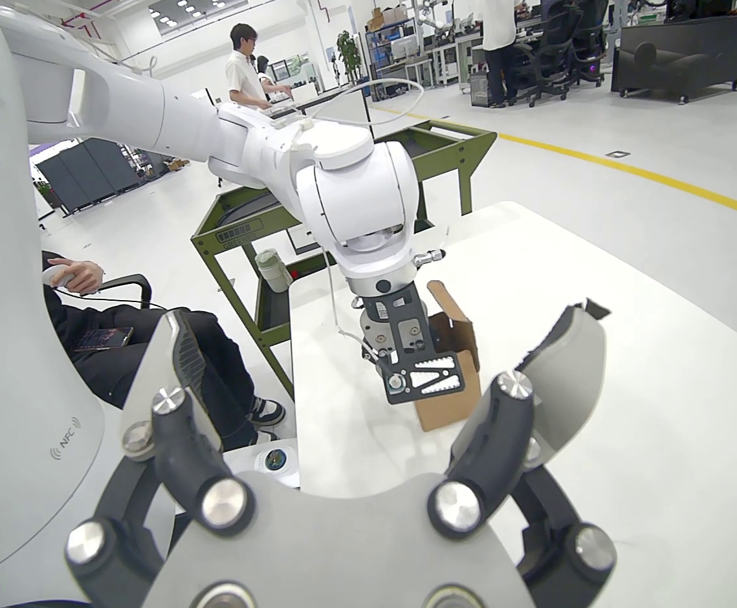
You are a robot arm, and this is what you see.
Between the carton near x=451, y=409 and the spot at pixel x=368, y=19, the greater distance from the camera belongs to the spot at pixel x=368, y=19.
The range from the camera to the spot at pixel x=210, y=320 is 885 millimetres.
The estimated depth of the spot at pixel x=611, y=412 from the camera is 365 millimetres.
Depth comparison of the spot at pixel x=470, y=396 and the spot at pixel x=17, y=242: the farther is the spot at pixel x=470, y=396.
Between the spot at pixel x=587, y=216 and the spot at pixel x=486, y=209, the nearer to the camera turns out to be the spot at pixel x=486, y=209.
